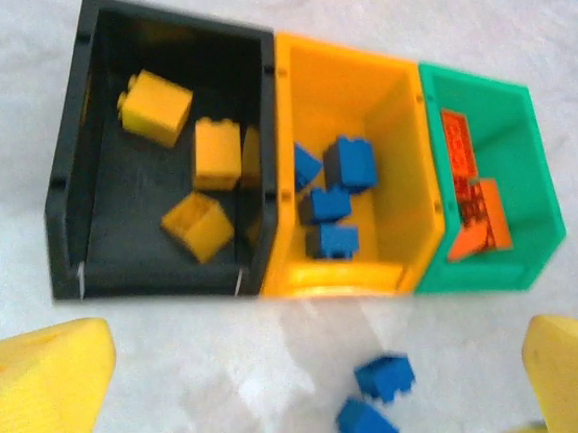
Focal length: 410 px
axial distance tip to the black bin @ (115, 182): 19.3 cm
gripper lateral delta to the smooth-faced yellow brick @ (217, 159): 6.8 cm left
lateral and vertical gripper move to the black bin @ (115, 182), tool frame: 14.1 cm left, 5.3 cm down
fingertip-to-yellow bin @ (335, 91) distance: 27.6 cm
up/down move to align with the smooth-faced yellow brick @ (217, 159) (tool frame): 3.9 cm down
